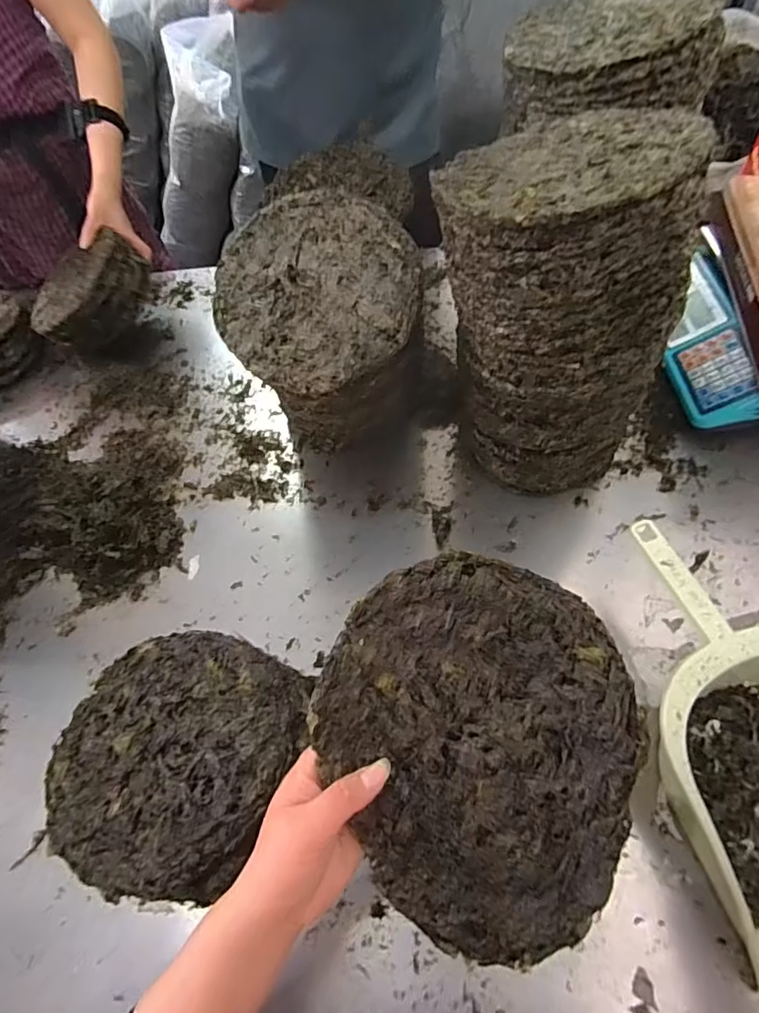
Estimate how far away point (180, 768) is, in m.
0.43
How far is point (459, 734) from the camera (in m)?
0.32
